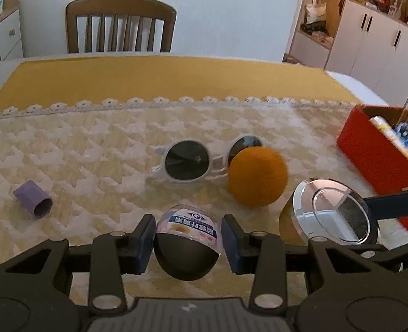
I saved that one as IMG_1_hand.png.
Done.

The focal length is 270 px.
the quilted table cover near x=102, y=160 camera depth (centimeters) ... 26.1
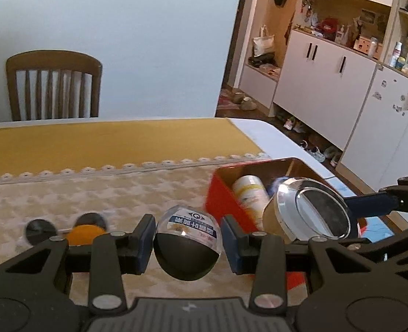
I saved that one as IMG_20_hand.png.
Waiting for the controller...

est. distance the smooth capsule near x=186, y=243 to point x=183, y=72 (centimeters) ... 127.7
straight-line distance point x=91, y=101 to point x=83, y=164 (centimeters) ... 66.8
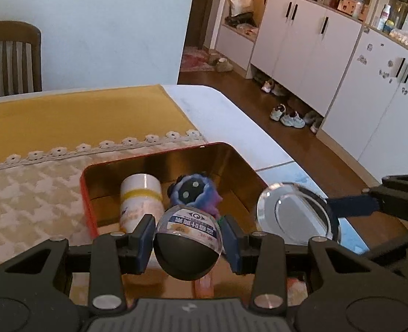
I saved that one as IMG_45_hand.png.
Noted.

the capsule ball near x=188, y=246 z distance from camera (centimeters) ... 13.8
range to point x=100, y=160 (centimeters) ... 35.2
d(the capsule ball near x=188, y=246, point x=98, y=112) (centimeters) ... 36.2
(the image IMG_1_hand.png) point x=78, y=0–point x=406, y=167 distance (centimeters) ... 111.7
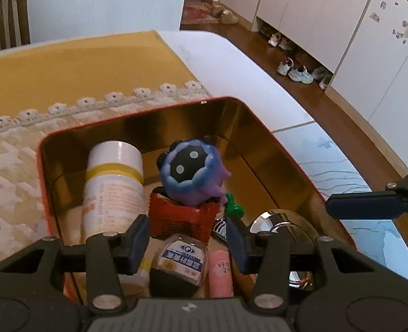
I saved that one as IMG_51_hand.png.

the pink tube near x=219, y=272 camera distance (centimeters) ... 18.6
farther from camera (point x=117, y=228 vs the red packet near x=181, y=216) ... red packet near x=181, y=216
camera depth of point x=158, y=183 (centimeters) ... 24.7
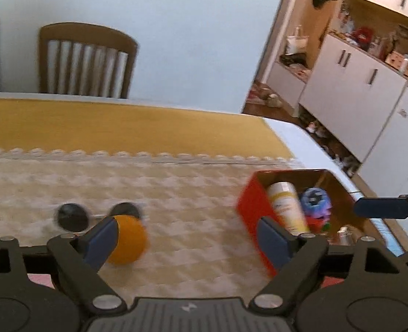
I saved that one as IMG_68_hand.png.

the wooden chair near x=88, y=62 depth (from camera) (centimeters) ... 102.7
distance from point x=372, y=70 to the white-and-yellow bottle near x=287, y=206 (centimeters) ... 211.0
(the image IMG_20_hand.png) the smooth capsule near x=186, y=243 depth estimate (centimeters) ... 13.8
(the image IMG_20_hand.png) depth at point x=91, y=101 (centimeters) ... 100.2
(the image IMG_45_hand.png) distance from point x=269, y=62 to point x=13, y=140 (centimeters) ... 234.2
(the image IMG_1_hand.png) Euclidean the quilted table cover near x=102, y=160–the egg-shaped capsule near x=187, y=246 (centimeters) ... 16.1
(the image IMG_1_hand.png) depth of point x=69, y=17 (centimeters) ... 87.0
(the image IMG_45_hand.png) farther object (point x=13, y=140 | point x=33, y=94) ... point x=33, y=94
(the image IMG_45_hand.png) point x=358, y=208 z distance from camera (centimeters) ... 19.5
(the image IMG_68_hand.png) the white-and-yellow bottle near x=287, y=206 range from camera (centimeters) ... 36.1
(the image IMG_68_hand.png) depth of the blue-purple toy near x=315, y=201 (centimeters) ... 38.9
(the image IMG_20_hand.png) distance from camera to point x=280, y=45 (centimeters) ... 283.9
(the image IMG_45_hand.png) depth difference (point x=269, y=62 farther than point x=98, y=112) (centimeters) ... 188.3
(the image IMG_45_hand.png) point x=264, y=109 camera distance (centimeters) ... 224.2
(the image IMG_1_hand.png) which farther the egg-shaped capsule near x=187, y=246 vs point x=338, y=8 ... point x=338, y=8
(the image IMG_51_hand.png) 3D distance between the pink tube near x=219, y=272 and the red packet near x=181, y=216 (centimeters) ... 4.9
